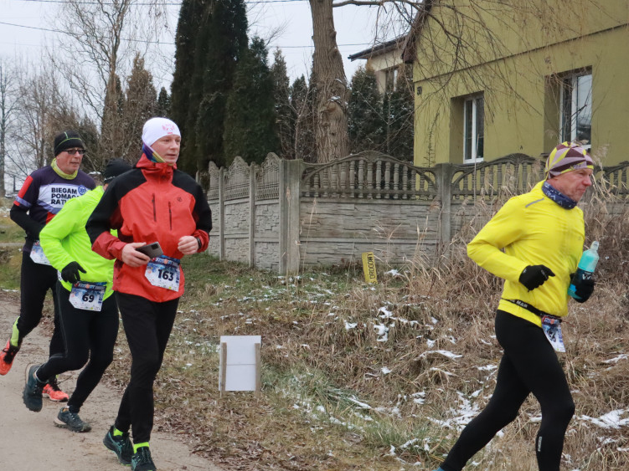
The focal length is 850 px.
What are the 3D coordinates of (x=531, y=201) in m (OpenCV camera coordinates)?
(1.19, -0.19, 4.73)

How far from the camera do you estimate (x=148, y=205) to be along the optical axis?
5119mm

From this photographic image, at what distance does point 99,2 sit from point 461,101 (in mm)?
9554

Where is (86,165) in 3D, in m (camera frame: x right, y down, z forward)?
(-7.50, -2.32, 27.84)

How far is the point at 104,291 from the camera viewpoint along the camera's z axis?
19.8 feet

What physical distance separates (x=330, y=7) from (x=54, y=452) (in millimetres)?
11594

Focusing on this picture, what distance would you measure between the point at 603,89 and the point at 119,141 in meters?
13.8

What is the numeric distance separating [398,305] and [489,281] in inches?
48.5

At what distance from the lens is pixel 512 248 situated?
188 inches

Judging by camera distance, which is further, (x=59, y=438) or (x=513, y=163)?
(x=513, y=163)

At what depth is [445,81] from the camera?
14.4 meters

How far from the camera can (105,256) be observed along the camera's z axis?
5.09 metres

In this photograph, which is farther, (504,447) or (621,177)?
(621,177)

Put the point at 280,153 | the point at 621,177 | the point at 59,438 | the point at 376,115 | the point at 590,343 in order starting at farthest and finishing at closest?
1. the point at 376,115
2. the point at 280,153
3. the point at 621,177
4. the point at 590,343
5. the point at 59,438

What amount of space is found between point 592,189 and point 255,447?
6790 millimetres

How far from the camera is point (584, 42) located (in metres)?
17.2

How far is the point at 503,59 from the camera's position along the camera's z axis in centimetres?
1418

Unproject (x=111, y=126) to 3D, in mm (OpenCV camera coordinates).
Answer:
(-5971, -3209, 24957)

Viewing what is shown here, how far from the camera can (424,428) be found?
280 inches

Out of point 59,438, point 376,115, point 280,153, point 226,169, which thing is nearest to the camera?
point 59,438

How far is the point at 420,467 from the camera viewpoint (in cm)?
618

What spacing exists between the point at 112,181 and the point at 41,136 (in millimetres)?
30538
